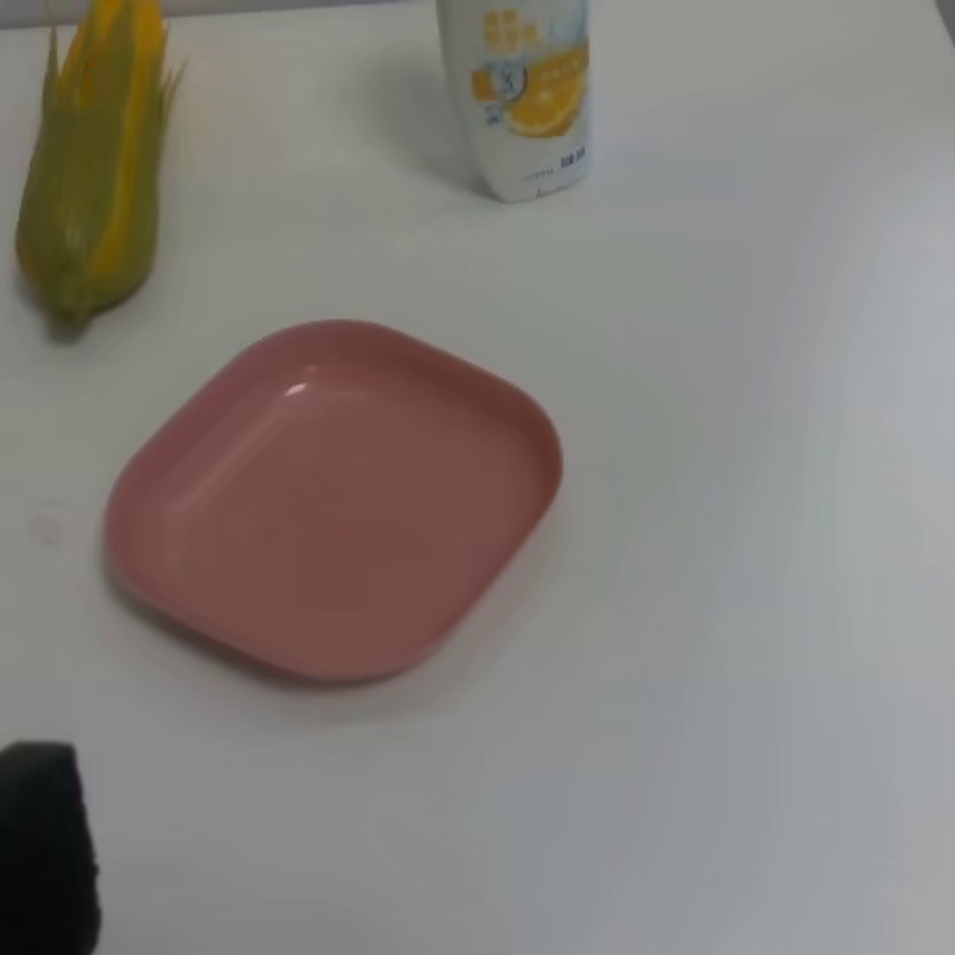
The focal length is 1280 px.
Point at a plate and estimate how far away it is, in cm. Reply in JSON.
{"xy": [320, 515], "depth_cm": 45.5}
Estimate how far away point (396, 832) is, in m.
0.389
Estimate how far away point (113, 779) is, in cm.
40.0
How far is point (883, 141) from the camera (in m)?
0.573
